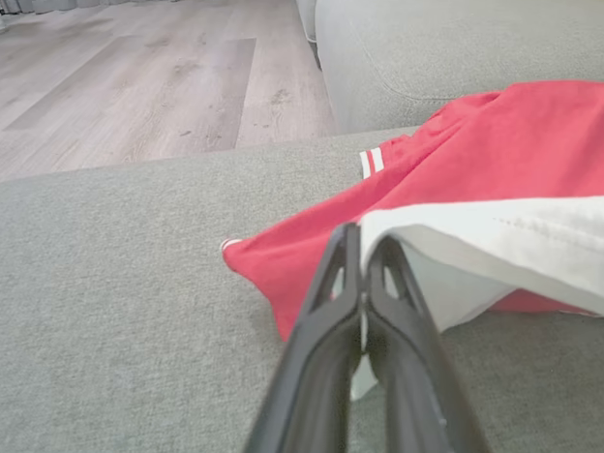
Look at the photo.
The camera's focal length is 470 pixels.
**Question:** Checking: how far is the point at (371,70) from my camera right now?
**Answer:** ~25.2 in

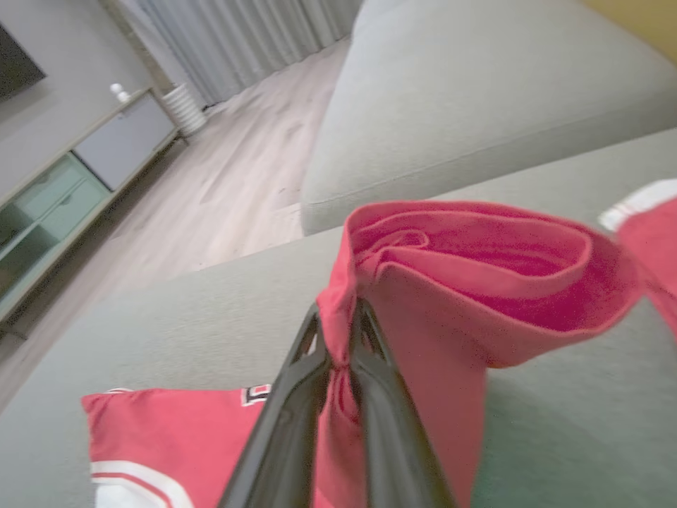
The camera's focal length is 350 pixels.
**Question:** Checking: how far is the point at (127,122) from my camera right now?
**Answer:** ~94.0 in

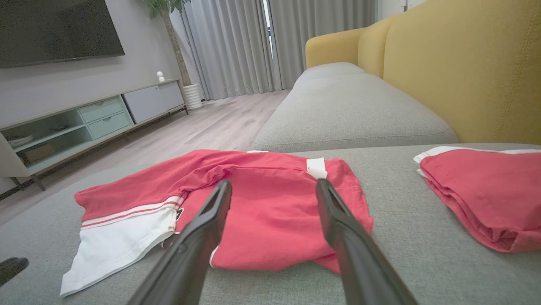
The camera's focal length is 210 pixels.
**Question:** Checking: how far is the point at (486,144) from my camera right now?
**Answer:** ~13.7 in

